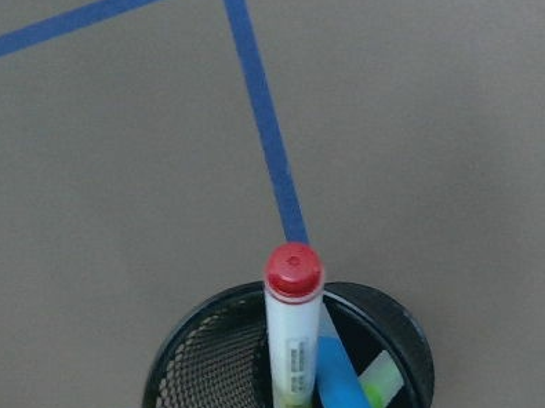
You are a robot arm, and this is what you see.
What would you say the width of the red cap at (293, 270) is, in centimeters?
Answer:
It's about 1.5 centimeters across.
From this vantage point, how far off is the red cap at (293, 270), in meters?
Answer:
About 0.162 meters.
